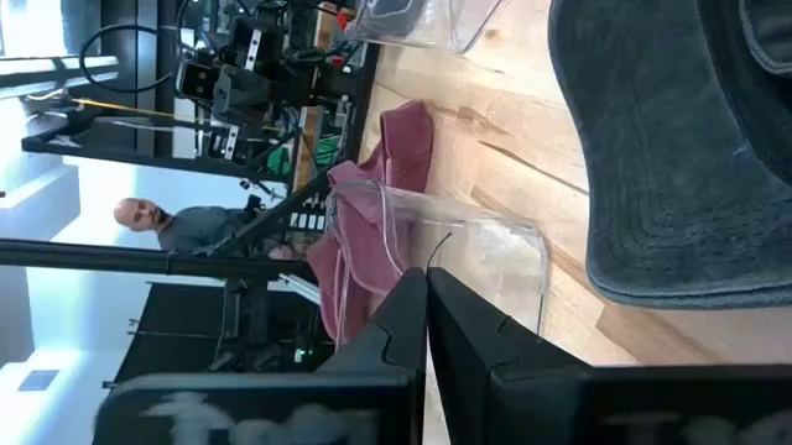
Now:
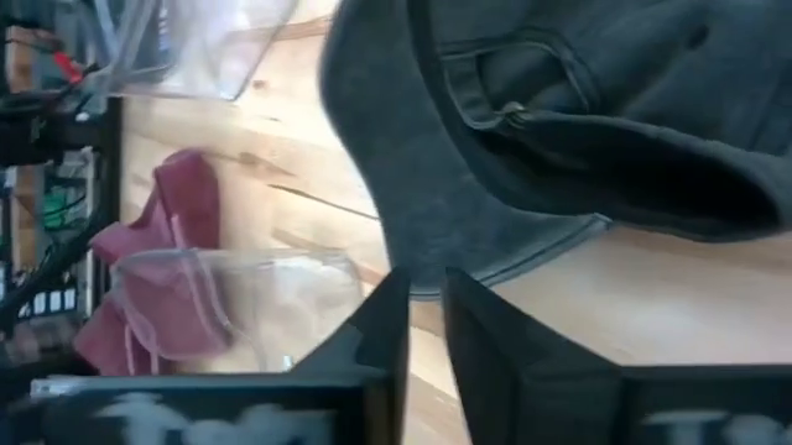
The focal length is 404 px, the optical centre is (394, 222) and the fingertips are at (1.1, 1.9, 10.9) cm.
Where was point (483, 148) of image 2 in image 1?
[776, 103]
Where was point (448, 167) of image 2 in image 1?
[710, 132]
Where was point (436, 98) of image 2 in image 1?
[713, 33]
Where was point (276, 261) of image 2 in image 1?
[469, 220]
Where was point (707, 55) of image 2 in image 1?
out of view
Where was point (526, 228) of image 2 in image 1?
out of view
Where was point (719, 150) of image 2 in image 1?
out of view
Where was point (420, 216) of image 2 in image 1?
[645, 196]
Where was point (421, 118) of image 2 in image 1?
[685, 61]
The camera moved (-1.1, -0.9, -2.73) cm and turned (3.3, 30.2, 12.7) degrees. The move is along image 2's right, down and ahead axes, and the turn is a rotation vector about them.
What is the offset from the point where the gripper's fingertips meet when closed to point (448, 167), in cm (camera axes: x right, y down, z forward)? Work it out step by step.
Same point in image 1: (710, 132)
Lens distortion: small
With the camera's turn undone = (710, 132) rotated by (-3.3, -30.2, -12.7) degrees = (431, 139)
Disparity in y = 139 - 167 = -28 px
Pixels from centre = 139 - 222 = -83 px
Depth = (focal length * move down - pixels from centre * move ahead) / disparity = (404 * (-0.9) - (-83) * (-2.73)) / (-28) = (-363.6 - 226.59) / (-28) = -590.19 / (-28) = 21.1 cm
Right of the camera = (x - centre x) * depth / focal length = (448 - 394) * 21.1 / 404 = 2.8 cm
Down from the camera = (y - centre y) * depth / focal length = (167 - 222) * 21.1 / 404 = -2.9 cm
Offset = (right, down, depth) - fingertips = (2.8, -2.9, 21.1) - (1.1, 1.9, 10.9) = (1.7, -4.8, 10.2) cm
Between the fingers? no
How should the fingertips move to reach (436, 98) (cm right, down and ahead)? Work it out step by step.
Same point in image 1: (713, 33)
Lens distortion: small
With the camera's turn undone = (713, 33) rotated by (-3.3, -30.2, -12.7) degrees = (415, 62)
Disparity in y = 62 - 98 = -36 px
Pixels from centre = 62 - 222 = -160 px
Depth = (focal length * move down - pixels from centre * move ahead) / disparity = (404 * (-0.9) - (-160) * (-2.73)) / (-36) = (-363.6 - 436.8) / (-36) = -800.4 / (-36) = 22.2 cm
Right of the camera = (x - centre x) * depth / focal length = (436 - 394) * 22.2 / 404 = 2.3 cm
Down from the camera = (y - centre y) * depth / focal length = (98 - 222) * 22.2 / 404 = -6.8 cm
Offset = (right, down, depth) - fingertips = (2.3, -6.8, 22.2) - (1.1, 1.9, 10.9) = (1.2, -8.7, 11.3) cm
Between the fingers? no
